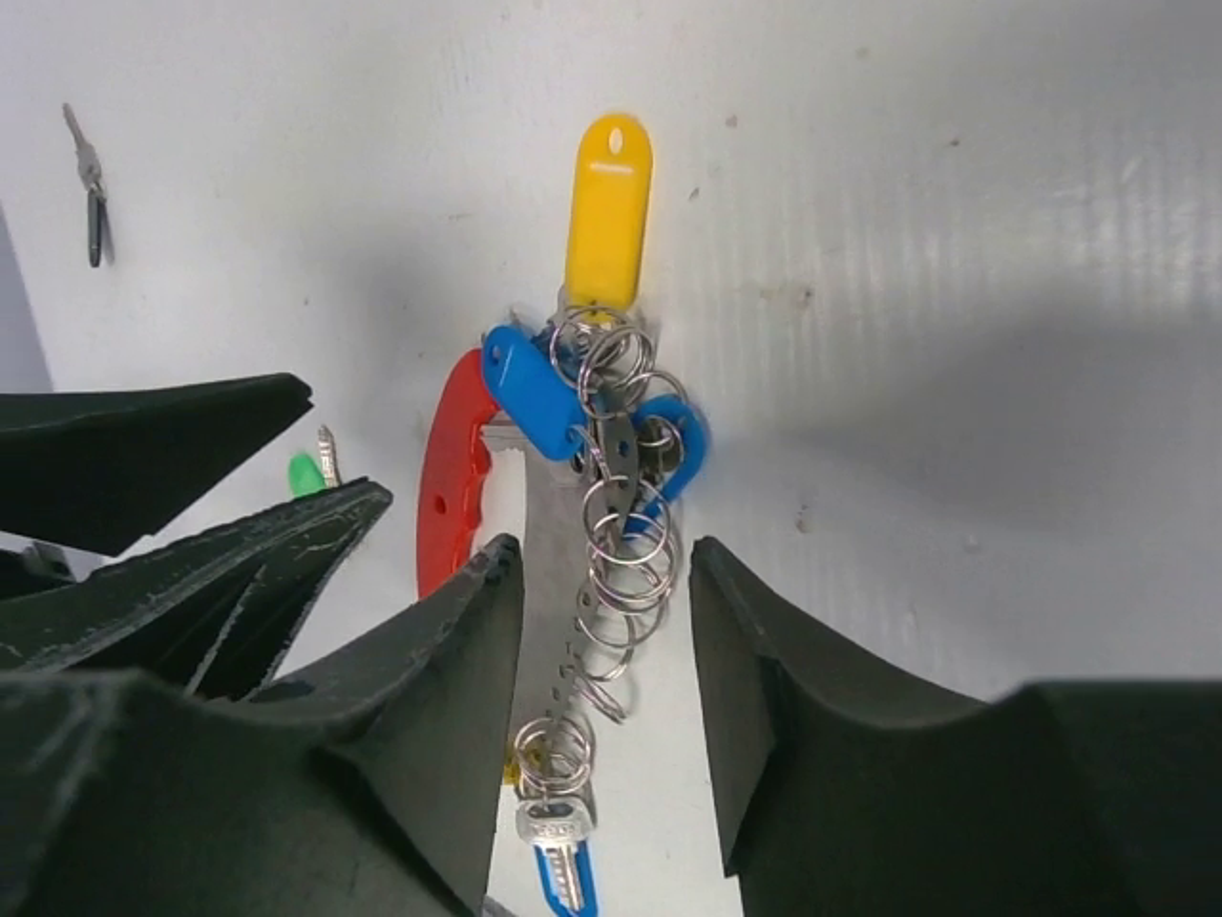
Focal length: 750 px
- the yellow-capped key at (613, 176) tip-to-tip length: 4.3 cm
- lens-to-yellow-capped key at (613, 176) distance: 17.6 cm
